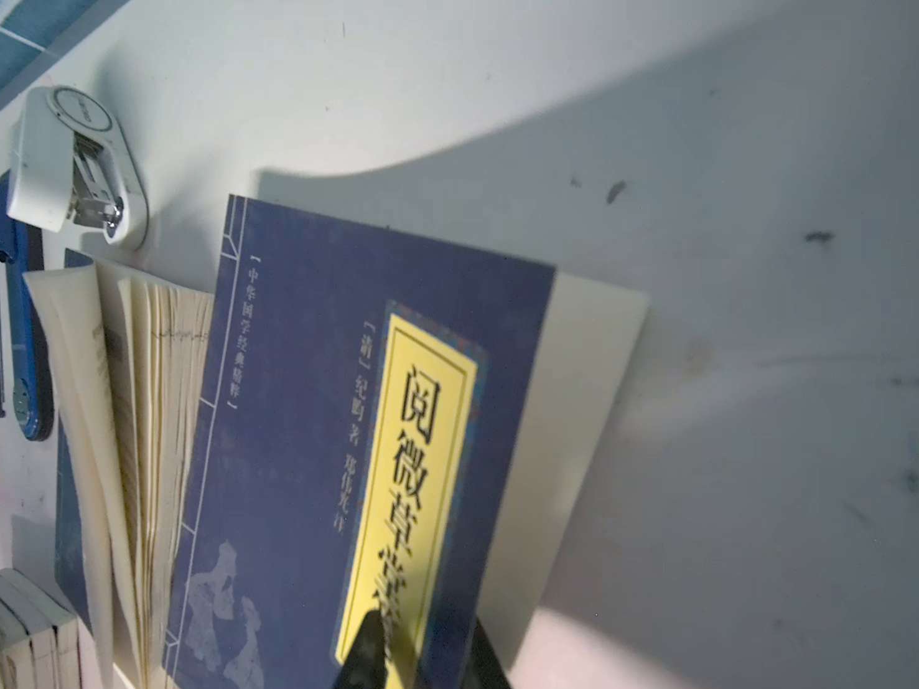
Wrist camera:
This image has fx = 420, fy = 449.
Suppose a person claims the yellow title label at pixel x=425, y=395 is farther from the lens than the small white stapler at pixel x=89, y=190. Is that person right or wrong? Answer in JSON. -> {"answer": "wrong"}
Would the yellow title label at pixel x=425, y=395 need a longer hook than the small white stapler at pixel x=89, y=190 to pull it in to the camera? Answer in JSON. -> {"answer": "no"}
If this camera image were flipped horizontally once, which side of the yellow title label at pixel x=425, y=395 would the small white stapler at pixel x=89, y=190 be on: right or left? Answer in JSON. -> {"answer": "right"}
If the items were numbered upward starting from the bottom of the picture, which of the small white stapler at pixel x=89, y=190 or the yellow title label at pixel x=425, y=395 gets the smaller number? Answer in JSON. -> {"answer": "the yellow title label"}
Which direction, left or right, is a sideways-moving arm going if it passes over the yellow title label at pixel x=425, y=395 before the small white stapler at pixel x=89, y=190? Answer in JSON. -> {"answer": "left"}
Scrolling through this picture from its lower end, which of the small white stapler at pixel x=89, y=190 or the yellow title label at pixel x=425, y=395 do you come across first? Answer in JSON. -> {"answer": "the yellow title label"}
